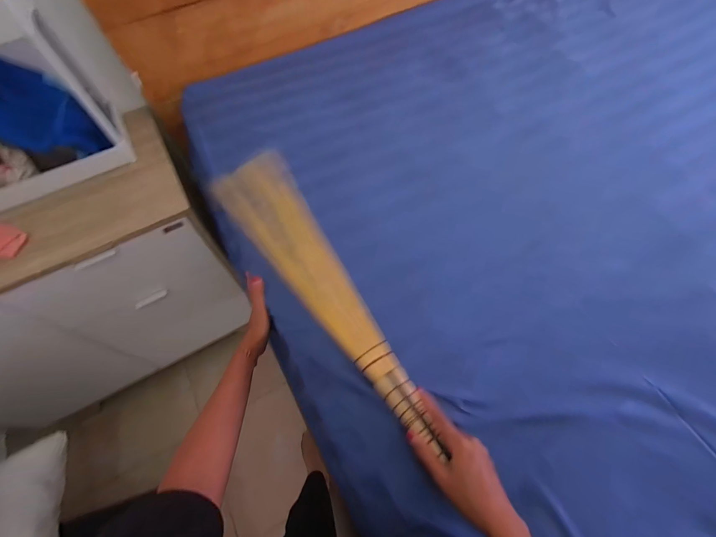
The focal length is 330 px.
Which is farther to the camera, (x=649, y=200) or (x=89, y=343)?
(x=89, y=343)

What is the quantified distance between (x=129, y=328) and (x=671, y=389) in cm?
130.6

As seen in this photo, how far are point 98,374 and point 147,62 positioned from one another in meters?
0.91

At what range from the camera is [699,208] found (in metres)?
0.64

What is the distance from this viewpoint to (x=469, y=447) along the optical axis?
39.7cm

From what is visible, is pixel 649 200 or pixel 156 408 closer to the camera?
pixel 649 200

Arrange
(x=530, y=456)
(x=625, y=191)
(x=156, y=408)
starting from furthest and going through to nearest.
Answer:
(x=156, y=408) → (x=625, y=191) → (x=530, y=456)

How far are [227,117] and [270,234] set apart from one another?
32.6 cm

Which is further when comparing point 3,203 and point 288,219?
point 3,203

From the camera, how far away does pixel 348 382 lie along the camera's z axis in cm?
48.9

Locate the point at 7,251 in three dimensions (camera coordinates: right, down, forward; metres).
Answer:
(-0.682, -0.033, 0.650)

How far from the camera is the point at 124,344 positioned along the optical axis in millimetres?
1061

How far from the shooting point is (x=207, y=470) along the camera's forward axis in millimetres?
415

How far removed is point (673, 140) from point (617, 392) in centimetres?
58.7

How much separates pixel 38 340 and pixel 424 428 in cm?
97.0

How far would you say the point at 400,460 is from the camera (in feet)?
1.43

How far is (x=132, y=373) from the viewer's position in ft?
3.70

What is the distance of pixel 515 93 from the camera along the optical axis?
775mm

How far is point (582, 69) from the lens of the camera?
81.6 cm

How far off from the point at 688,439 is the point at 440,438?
339 millimetres

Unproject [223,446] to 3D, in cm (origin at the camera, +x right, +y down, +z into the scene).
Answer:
(-17.9, 23.7, 44.4)

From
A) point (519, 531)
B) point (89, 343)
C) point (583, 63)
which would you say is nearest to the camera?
point (519, 531)

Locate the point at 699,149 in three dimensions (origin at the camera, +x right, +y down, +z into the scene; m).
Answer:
(0.723, -0.253, 0.706)
